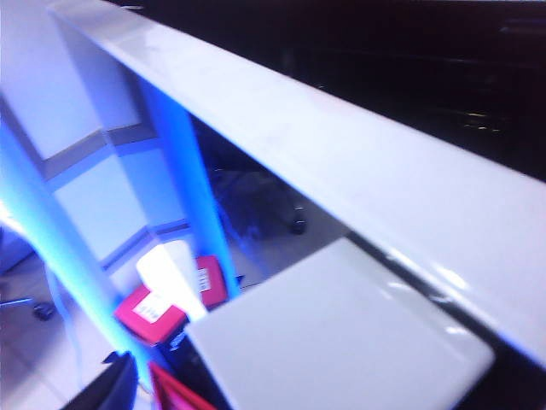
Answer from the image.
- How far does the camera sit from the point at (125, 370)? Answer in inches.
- The point at (125, 370) sits 3.7 inches from the camera.
